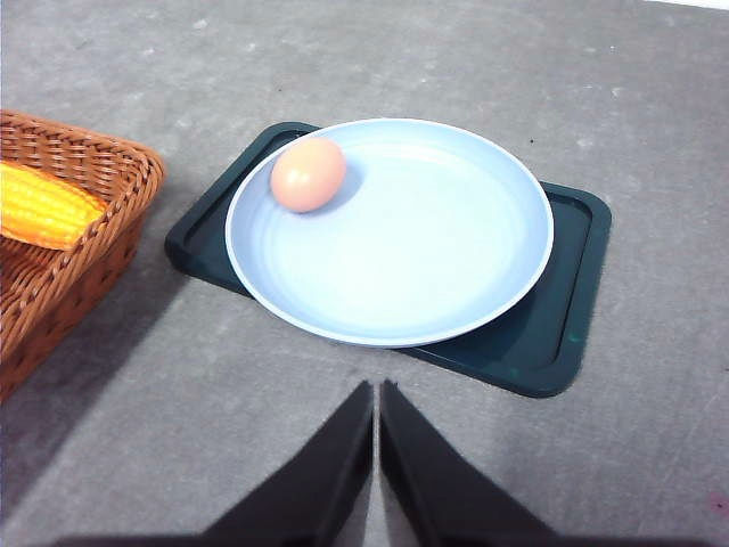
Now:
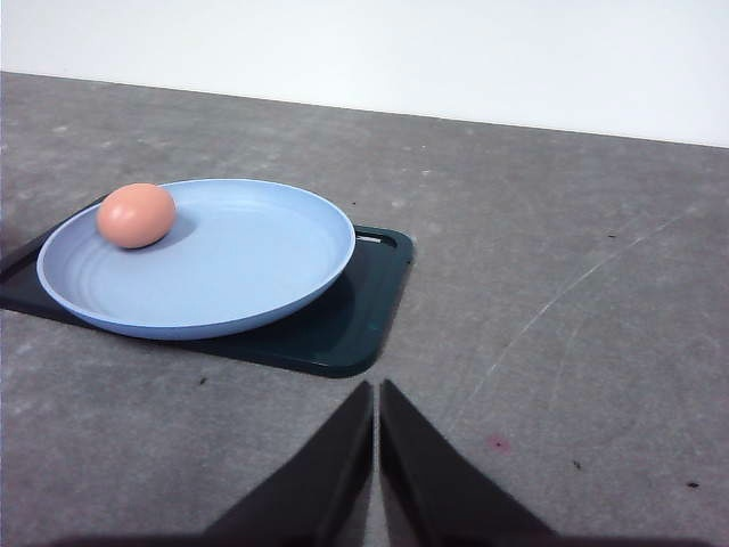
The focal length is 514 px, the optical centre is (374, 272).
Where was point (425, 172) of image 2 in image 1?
[616, 91]
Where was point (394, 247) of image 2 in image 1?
[589, 218]
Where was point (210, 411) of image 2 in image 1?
hidden
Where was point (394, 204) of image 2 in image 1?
[581, 143]
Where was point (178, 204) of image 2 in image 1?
[344, 153]
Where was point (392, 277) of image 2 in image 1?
[588, 263]
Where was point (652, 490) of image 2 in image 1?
out of view
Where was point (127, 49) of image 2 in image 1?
out of view
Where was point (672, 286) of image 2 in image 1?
out of view
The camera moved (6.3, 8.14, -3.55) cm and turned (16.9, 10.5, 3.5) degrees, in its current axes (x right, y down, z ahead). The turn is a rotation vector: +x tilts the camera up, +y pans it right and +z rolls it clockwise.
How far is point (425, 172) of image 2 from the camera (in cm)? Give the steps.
In image 1: (616, 91)
Lens distortion: small
Without the rotation = (616, 91) rotated by (-16.9, -10.5, -3.5) degrees = (493, 246)
Disparity in y = 246 - 172 = 74 px
Pixels from centre = 246 - 272 = -26 px
Depth = (focal length * move down - pixels from centre * move ahead) / disparity = (514 * 8.14 - (-26) * (-3.55)) / 74 = (4183.96 - 92.3) / 74 = 4091.66 / 74 = 55.3 cm
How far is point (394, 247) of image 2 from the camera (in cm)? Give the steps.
In image 1: (589, 218)
Lens distortion: small
Without the rotation = (589, 218) rotated by (-16.9, -10.5, -3.5) degrees = (487, 360)
Disparity in y = 360 - 247 = 113 px
Pixels from centre = 360 - 272 = 88 px
Depth = (focal length * move down - pixels from centre * move ahead) / disparity = (514 * 8.14 - 88 * (-3.55)) / 113 = (4183.96 - (-312.4)) / 113 = 4496.36 / 113 = 39.8 cm
